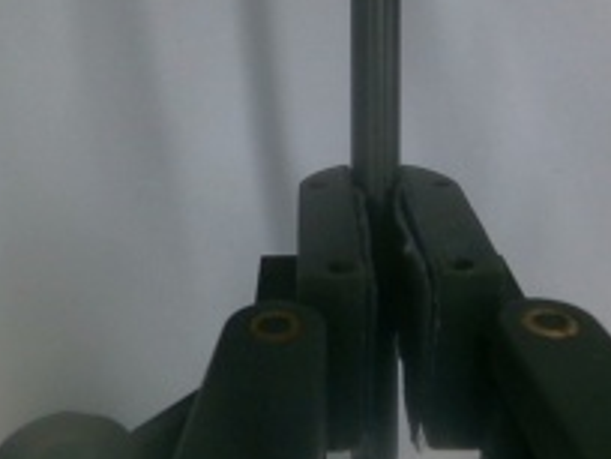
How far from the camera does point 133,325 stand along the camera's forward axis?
15.0 centimetres

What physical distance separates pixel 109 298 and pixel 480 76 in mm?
106

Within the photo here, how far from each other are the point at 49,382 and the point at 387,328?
0.090m

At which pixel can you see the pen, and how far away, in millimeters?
[372, 4], 89 millimeters

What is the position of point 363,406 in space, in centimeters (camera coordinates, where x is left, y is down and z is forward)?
(-0.7, 2.1, 8.0)

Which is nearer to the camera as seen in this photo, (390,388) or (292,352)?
(292,352)

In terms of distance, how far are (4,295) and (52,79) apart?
5.4 centimetres

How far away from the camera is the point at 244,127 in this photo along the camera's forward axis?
0.524ft

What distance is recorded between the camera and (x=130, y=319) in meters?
0.150

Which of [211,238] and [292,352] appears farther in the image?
[211,238]

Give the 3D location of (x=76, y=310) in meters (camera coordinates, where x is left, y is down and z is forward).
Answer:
(0.052, 0.018, 0.150)

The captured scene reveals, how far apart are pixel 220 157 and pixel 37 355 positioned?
0.199 ft

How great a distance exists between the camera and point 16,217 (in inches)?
6.06

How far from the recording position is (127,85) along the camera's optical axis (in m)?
0.161

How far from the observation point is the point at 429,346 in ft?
0.252

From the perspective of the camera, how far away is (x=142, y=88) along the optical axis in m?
0.161

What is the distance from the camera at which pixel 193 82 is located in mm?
162

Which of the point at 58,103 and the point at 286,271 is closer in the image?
the point at 286,271
